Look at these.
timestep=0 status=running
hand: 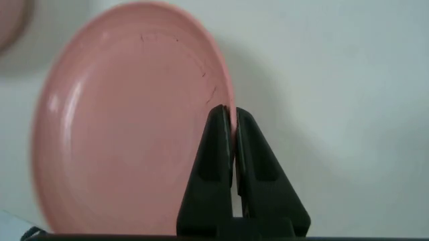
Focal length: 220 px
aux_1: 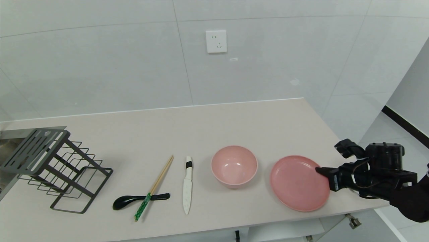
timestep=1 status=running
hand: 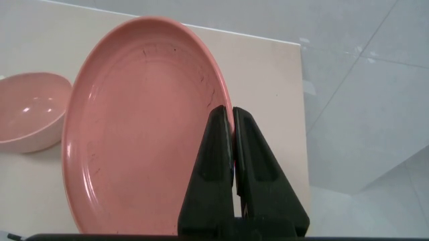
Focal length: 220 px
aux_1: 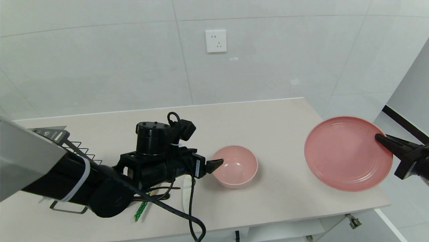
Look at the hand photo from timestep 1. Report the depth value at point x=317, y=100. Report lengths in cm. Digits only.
74.1
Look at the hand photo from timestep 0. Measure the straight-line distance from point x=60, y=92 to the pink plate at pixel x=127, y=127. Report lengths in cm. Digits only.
7.1
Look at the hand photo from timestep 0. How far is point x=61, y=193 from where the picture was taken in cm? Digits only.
18.1
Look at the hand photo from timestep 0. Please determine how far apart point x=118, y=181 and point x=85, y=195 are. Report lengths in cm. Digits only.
3.2
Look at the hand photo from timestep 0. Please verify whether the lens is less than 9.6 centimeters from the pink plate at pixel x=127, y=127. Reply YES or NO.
NO
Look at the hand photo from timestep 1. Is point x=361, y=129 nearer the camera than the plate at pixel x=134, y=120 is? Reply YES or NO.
NO
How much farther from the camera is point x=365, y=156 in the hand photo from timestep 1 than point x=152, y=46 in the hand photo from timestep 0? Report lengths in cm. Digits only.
73.1
